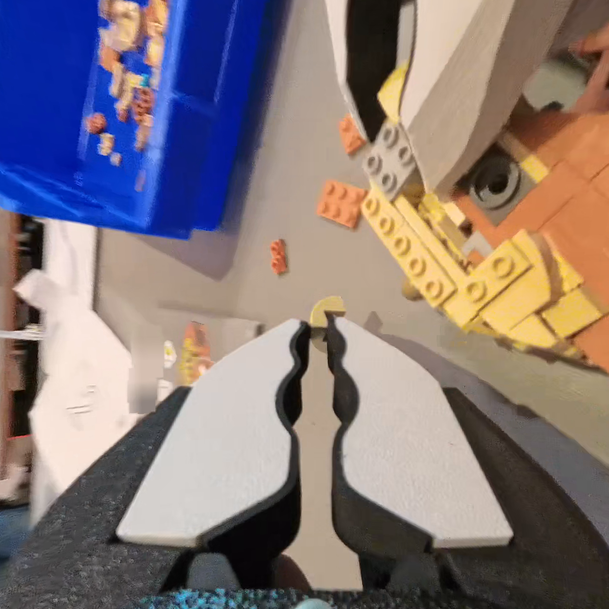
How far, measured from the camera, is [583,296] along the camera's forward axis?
8.4 cm

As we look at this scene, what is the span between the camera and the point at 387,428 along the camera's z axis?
8.0 centimetres

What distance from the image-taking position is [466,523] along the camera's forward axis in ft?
0.195

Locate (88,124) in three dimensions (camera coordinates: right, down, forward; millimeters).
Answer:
(-207, -168, 420)

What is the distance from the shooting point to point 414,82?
8.8 centimetres

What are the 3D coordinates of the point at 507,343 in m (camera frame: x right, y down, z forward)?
(0.067, 0.014, 0.126)

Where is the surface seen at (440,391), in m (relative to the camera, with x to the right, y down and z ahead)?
(0.032, 0.021, 0.090)

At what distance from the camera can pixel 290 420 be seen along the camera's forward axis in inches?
4.04

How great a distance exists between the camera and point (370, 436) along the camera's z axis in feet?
0.255

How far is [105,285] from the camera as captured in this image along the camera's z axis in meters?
0.383

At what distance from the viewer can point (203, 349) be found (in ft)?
0.816

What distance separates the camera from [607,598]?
4.9 cm
